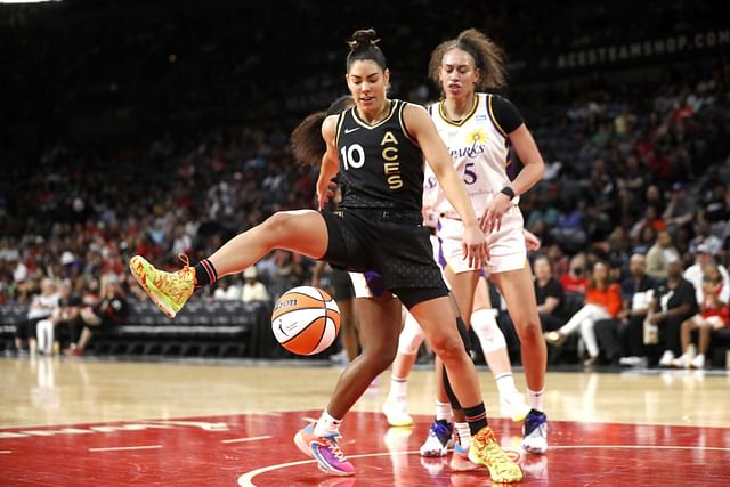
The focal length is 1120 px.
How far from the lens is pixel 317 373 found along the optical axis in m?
13.6

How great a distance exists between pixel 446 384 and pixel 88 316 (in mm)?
14799

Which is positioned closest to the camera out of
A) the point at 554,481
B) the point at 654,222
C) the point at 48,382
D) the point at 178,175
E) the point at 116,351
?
the point at 554,481

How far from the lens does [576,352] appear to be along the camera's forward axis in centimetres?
1405

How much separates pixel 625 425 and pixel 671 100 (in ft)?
43.8

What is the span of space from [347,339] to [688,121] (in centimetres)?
867

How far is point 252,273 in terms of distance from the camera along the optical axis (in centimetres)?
1794

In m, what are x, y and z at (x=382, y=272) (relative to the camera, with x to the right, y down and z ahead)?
(0.08, 0.12, 4.92)

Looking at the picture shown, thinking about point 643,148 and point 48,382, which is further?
point 643,148

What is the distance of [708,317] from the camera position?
507 inches

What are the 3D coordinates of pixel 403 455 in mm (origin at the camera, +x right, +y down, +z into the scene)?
(194, 1077, 5695)

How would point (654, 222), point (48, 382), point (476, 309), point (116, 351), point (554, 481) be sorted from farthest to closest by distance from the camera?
point (116, 351), point (654, 222), point (48, 382), point (476, 309), point (554, 481)

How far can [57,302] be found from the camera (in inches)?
812

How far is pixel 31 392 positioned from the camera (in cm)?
1062

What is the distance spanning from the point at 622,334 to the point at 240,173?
1371cm

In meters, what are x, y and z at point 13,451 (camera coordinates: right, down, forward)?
(-1.88, 1.11, 5.98)

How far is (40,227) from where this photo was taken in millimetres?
27969

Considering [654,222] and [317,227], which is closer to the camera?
[317,227]

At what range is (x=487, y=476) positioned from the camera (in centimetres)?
504

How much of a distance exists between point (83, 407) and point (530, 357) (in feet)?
14.5

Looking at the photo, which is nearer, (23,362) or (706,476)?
(706,476)

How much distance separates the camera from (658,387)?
1034cm

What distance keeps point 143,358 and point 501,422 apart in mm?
11829
